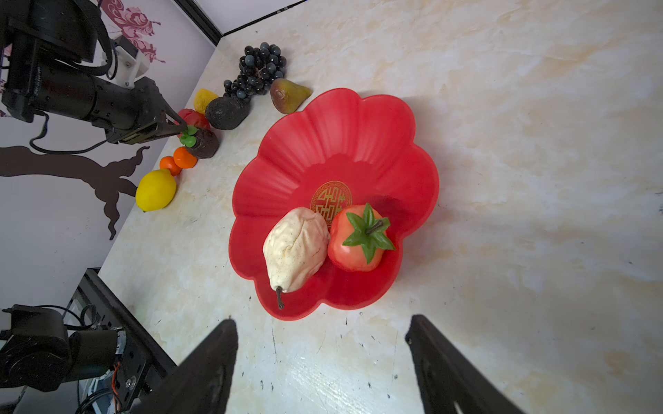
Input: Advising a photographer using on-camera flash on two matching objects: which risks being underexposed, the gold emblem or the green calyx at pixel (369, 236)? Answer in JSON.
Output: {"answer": "the gold emblem"}
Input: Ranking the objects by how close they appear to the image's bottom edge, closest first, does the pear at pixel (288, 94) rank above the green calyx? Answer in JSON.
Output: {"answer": "no"}
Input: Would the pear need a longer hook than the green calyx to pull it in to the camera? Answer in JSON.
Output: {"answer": "yes"}
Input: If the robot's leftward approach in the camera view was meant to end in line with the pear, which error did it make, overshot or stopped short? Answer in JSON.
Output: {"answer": "stopped short"}
